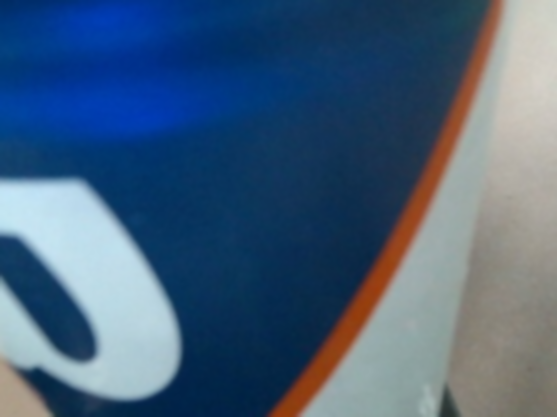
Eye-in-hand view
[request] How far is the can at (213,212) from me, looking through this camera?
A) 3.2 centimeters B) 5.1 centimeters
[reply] B) 5.1 centimeters
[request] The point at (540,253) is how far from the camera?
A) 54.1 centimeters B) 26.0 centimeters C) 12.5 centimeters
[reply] B) 26.0 centimeters
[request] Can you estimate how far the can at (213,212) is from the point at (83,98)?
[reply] 1.5 centimeters
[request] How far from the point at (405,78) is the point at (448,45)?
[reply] 0.7 centimeters
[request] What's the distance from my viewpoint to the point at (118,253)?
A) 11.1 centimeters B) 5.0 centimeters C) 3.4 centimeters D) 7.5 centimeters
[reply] B) 5.0 centimeters
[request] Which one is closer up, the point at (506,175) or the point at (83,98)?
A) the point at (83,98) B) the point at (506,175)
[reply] A) the point at (83,98)
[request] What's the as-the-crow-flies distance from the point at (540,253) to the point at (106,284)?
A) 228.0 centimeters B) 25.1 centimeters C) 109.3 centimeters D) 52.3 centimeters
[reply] B) 25.1 centimeters
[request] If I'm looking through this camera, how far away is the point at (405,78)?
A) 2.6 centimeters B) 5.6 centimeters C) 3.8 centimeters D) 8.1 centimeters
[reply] B) 5.6 centimeters
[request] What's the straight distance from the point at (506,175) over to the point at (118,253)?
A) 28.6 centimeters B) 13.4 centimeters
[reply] A) 28.6 centimeters
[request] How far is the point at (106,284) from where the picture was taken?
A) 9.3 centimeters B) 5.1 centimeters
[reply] B) 5.1 centimeters
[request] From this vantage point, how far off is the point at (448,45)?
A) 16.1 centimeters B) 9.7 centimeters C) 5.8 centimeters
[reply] C) 5.8 centimeters
